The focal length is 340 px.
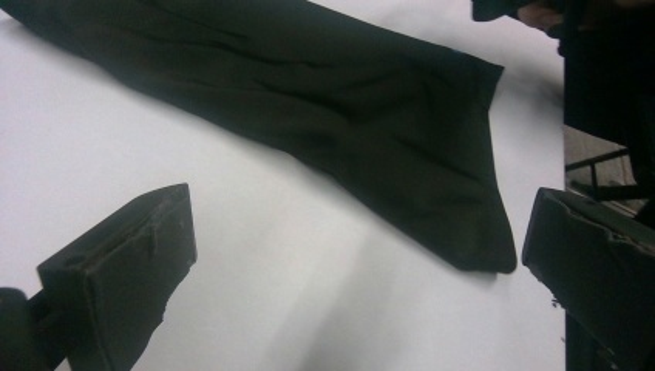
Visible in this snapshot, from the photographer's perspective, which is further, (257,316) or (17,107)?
(17,107)

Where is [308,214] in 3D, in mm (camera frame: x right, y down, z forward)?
(-11, 16, 189)

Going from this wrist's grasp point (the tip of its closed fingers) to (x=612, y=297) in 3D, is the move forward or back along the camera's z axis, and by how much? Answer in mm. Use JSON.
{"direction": "back", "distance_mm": 49}

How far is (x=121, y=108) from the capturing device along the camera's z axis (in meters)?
0.21

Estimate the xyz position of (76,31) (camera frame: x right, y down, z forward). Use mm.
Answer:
(-170, -104, 225)

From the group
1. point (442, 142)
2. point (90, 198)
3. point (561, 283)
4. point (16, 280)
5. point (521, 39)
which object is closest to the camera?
point (561, 283)

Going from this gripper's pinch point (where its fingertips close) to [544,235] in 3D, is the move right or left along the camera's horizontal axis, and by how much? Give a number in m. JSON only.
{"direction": "right", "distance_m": 0.043}

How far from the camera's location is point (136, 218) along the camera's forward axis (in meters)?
0.07

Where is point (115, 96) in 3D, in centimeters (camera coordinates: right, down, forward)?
(-13.5, -5.7, 21.1)

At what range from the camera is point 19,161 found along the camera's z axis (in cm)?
17.1

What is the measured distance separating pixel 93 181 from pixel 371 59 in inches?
8.75

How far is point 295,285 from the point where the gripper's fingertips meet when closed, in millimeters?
68

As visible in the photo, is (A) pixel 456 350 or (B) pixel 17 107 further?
(B) pixel 17 107

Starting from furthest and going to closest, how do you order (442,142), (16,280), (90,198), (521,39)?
(521,39) > (442,142) > (90,198) > (16,280)

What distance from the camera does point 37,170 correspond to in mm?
170

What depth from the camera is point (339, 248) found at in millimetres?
180

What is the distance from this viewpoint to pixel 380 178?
0.633ft

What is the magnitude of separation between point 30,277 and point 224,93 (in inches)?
5.56

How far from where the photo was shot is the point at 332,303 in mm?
161

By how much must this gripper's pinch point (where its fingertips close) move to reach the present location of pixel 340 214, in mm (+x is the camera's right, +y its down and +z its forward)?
(-2, 9, 80)

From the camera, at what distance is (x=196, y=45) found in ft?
0.83

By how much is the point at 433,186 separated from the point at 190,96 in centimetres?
16.3

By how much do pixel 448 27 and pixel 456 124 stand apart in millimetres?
182

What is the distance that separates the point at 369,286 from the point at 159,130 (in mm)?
153

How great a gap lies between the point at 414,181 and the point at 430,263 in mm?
47

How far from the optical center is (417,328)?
16.2cm

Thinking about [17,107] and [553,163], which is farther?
[553,163]
